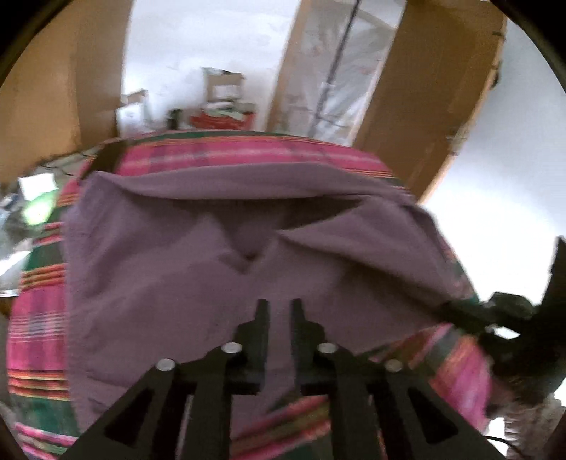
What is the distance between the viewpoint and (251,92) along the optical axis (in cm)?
106.7

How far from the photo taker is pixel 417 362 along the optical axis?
186mm

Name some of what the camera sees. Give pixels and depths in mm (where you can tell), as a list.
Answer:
- plaid bedspread [35,318]
- purple garment [184,269]: 168 mm

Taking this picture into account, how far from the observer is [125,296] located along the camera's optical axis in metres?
0.142

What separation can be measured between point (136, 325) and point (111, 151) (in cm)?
36.8

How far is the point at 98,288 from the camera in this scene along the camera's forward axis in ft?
0.468

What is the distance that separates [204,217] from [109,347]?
15.4cm

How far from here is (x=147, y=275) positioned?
16.1cm

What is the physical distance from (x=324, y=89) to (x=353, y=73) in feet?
0.991

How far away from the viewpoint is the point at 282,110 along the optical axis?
1.451 m

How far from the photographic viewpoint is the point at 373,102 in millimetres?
1370

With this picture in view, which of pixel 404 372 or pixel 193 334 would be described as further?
pixel 193 334

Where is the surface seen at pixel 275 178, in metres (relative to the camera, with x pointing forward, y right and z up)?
(0.190, -0.005, 0.063)

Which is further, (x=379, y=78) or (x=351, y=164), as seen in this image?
(x=379, y=78)

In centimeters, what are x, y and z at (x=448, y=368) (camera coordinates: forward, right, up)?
(18.3, 21.4, -15.3)

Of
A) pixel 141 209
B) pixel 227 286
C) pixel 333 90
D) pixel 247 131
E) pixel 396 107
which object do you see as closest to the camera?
pixel 227 286

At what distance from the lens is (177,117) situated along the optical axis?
103.0 centimetres

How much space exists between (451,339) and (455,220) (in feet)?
3.965
